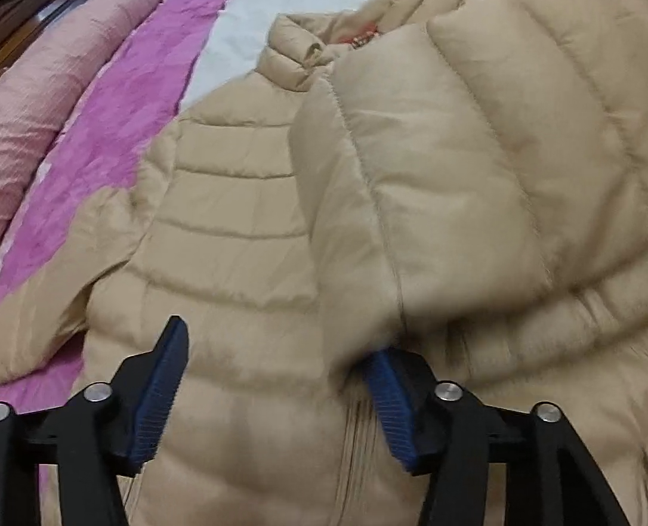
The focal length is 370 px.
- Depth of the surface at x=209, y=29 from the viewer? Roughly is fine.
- 48 centimeters
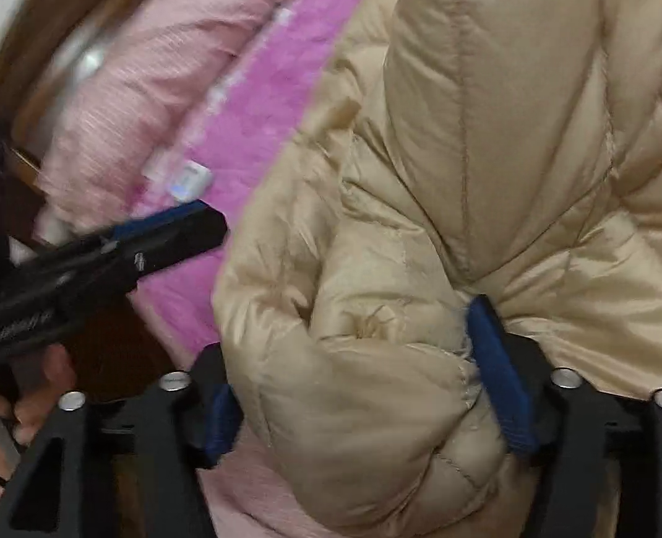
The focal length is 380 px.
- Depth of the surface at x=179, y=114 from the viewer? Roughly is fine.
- 62 centimeters
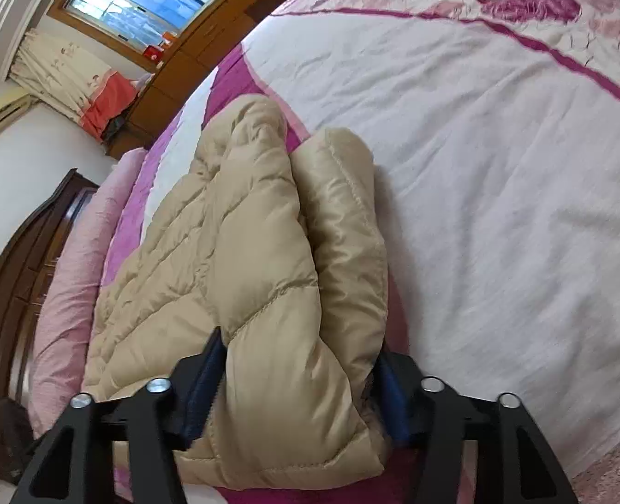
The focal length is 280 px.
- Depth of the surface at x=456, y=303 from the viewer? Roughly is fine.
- 11 centimeters
